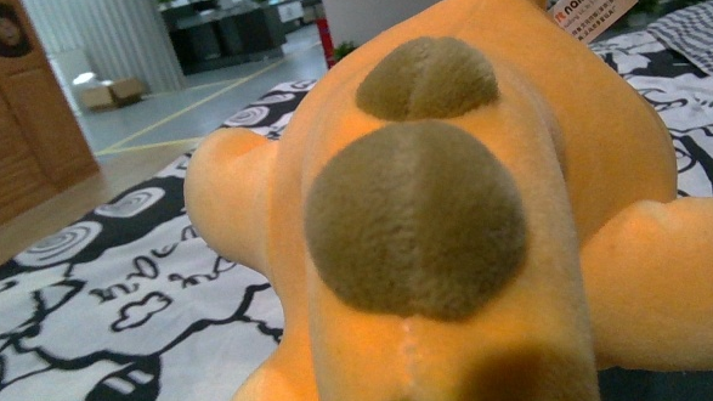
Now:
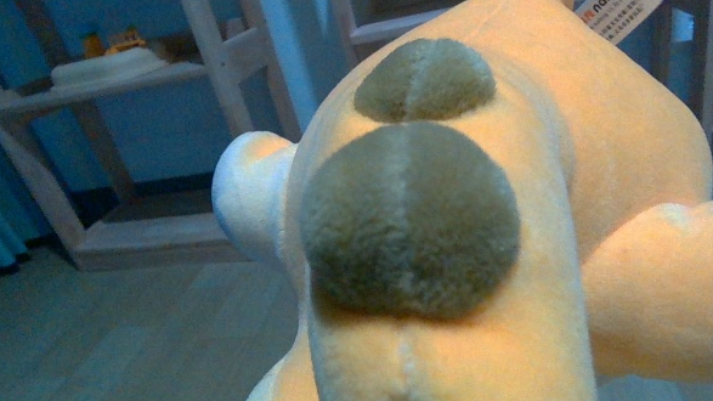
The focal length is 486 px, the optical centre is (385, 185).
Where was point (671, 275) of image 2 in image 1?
moved
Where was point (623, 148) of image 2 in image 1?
moved
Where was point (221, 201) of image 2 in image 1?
moved
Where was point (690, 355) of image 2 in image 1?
moved
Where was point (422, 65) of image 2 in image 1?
moved
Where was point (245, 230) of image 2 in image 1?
moved
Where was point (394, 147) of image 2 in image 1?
moved
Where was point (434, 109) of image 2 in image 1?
moved
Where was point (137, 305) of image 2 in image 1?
out of view
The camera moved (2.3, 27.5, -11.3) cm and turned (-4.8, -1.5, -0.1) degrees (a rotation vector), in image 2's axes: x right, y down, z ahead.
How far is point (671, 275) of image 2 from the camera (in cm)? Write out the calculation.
In image 1: it moved, so can't triangulate
Estimated depth ≈ 10.3 cm
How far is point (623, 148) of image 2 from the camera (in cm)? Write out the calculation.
In image 1: it moved, so can't triangulate
Estimated depth ≈ 11.5 cm
